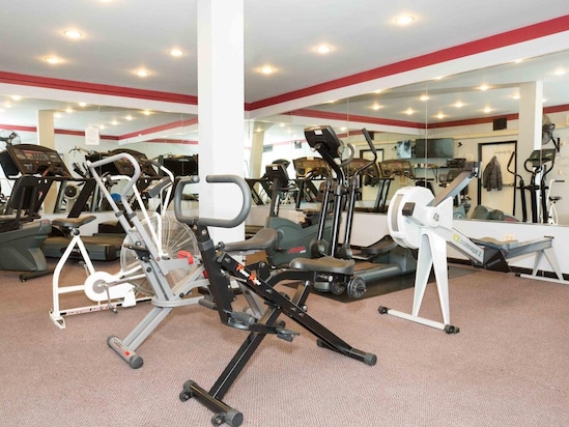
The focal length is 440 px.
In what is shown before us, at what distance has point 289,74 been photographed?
6814 mm

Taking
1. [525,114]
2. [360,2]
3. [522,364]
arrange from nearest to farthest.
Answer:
[522,364] → [360,2] → [525,114]

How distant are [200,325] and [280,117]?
581 centimetres

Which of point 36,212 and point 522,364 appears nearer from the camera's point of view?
point 522,364

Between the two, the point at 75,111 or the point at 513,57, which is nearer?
the point at 513,57

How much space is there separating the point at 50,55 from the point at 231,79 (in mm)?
3428

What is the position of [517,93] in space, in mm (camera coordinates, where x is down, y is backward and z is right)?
(-1368, -5059, 2666)

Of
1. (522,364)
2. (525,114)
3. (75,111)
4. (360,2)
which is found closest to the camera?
(522,364)

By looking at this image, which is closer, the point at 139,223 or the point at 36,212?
the point at 139,223

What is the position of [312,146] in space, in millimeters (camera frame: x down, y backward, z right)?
(-619, -4087, 259)

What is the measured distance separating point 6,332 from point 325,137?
2865mm

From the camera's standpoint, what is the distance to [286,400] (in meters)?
2.11

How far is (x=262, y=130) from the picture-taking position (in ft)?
28.8

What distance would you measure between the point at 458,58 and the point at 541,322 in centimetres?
350

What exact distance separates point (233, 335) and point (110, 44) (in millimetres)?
4198

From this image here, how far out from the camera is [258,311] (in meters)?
3.02

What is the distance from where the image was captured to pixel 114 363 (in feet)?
8.35

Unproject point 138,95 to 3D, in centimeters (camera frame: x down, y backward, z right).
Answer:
(-210, -784, -260)

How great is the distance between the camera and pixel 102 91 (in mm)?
7486

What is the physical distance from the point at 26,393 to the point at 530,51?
5.45 m

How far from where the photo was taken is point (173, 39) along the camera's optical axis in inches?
208

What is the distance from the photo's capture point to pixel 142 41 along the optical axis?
536 centimetres

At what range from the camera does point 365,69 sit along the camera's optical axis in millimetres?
6579
